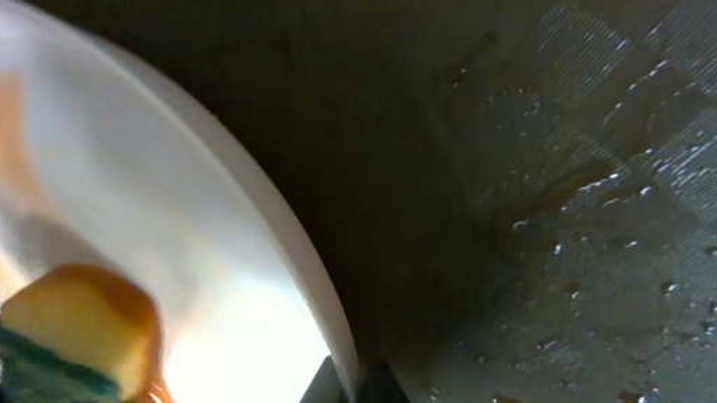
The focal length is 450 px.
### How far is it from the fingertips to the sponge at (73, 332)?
79 millimeters

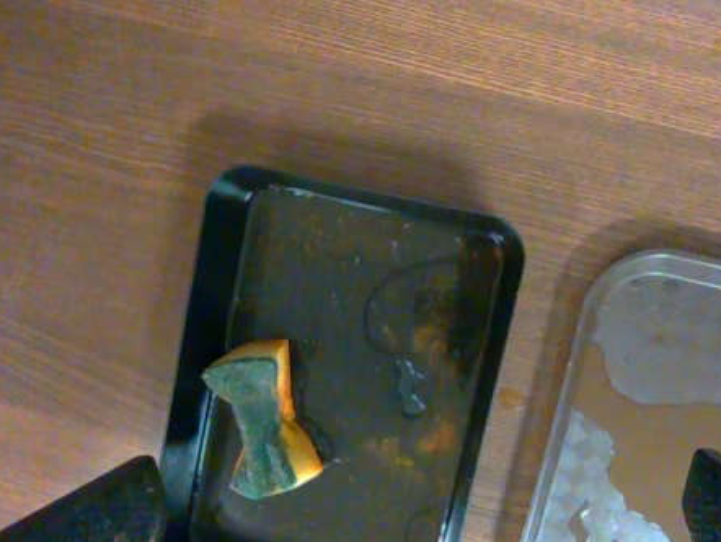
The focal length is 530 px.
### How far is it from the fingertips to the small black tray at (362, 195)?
250 millimeters

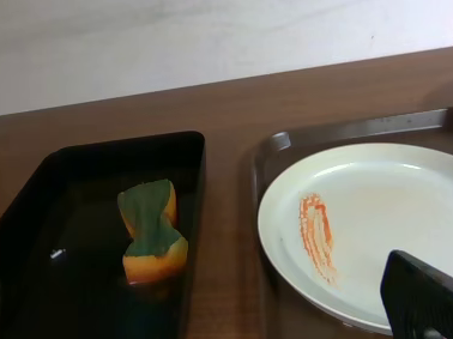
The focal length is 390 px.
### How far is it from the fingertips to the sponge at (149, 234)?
225 millimeters

